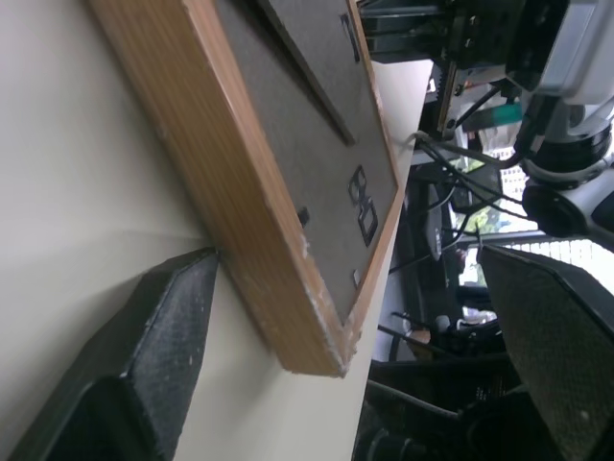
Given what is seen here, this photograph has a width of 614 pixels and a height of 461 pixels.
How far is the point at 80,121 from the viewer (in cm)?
8.0

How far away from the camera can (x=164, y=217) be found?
0.09 m

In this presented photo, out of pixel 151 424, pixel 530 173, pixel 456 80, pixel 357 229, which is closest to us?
pixel 151 424

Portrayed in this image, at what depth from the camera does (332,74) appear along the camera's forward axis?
0.445 feet

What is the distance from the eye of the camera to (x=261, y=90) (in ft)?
0.31

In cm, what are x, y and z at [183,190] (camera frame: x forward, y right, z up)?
(9.6, -3.1, 1.0)

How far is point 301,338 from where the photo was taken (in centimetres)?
10.4

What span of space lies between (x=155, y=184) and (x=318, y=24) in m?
0.08

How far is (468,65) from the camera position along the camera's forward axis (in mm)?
194

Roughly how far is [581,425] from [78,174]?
107 mm

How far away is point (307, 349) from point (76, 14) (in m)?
0.10

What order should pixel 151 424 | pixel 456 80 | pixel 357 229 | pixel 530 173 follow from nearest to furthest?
1. pixel 151 424
2. pixel 357 229
3. pixel 456 80
4. pixel 530 173

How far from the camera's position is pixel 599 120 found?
26.4cm

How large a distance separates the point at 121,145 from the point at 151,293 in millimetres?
38

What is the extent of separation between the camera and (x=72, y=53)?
80 millimetres

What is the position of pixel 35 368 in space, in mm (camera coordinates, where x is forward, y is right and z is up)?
(69, -50, -25)

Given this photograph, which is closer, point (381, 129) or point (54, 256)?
point (54, 256)

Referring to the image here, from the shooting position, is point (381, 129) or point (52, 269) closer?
point (52, 269)

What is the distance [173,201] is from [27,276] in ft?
0.12

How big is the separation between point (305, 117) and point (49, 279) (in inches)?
3.07

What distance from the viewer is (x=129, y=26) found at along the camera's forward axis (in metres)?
0.08

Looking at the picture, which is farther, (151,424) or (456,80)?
(456,80)

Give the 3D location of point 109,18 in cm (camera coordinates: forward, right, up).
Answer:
(7.8, -4.1, 4.4)
